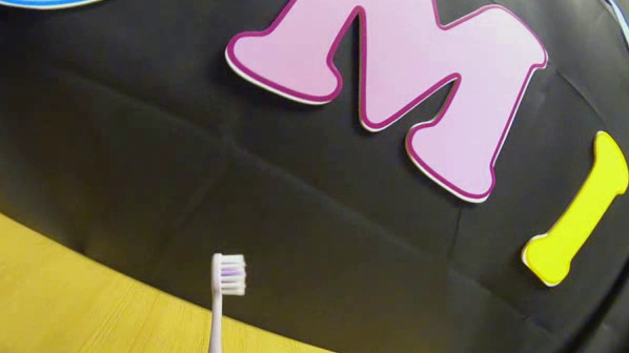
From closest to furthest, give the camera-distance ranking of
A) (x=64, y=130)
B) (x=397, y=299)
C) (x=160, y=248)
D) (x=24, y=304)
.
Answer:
1. (x=24, y=304)
2. (x=64, y=130)
3. (x=160, y=248)
4. (x=397, y=299)

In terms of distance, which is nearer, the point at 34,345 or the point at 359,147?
the point at 34,345

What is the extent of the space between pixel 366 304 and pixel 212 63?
37.9cm

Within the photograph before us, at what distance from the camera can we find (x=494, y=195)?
1.327 ft

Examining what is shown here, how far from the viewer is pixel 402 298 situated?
0.428 meters

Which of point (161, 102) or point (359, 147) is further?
point (359, 147)

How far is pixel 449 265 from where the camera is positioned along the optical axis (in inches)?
16.69

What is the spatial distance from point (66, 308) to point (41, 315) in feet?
0.114

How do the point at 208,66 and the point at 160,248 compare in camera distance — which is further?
the point at 160,248

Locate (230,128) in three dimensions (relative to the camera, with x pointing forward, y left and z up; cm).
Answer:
(33.2, 8.2, 5.7)

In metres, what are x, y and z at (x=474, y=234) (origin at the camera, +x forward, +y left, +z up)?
(0.416, -0.222, -0.077)

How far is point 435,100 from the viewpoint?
1.171 ft

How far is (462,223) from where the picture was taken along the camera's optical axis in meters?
0.408

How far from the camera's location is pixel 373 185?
0.374 meters

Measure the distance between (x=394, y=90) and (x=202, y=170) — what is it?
0.227 meters

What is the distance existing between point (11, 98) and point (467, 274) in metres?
0.654

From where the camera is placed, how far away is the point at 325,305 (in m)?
0.413

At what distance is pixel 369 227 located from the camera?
388 millimetres

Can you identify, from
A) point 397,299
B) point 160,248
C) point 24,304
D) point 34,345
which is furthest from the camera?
point 397,299

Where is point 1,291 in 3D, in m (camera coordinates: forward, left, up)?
(0.207, 0.307, -0.121)

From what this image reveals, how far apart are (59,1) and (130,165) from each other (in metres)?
0.241

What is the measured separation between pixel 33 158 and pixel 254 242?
0.298 meters

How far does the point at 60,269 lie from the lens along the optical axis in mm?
302
